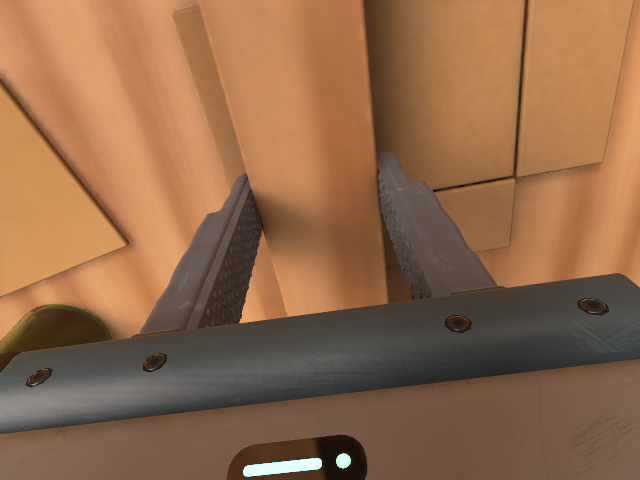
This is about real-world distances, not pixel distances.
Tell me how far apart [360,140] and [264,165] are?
0.145ft

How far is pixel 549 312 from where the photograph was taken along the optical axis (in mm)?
70

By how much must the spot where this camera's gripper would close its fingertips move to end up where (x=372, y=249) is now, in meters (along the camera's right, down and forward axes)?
(0.029, 0.035, -0.005)

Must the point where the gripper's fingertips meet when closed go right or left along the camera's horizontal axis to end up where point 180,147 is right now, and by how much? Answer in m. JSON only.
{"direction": "left", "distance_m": 0.081}

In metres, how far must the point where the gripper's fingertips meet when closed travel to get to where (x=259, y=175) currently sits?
0.039

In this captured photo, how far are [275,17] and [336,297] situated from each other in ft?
0.460

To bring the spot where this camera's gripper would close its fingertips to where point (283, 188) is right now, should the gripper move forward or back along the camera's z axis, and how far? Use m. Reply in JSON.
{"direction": "back", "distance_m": 0.025}

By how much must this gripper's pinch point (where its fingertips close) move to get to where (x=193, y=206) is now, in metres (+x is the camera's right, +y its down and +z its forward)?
(-0.079, 0.008, 0.041)

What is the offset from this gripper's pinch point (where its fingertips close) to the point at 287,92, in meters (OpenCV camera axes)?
(-0.012, -0.030, -0.049)

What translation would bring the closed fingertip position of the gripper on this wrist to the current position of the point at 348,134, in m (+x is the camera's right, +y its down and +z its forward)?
(0.014, -0.016, -0.039)

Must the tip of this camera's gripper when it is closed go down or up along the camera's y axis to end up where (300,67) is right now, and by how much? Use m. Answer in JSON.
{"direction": "up", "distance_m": 0.038}

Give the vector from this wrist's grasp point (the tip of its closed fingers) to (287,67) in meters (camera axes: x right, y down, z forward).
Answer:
(-0.011, -0.038, -0.054)

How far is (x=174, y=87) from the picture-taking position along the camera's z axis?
0.211 metres

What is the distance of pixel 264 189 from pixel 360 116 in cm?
5.5

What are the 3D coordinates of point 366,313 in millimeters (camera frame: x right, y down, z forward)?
(9, 15, 78)

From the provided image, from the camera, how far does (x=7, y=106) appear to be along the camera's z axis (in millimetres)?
210

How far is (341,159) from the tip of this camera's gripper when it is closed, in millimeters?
35

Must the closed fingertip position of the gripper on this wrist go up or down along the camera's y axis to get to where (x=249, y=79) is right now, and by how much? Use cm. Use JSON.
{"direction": "up", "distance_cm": 3.4}

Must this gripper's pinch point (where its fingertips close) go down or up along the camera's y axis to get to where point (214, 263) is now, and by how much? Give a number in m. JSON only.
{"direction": "down", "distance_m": 0.037}

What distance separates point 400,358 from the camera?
0.067 meters
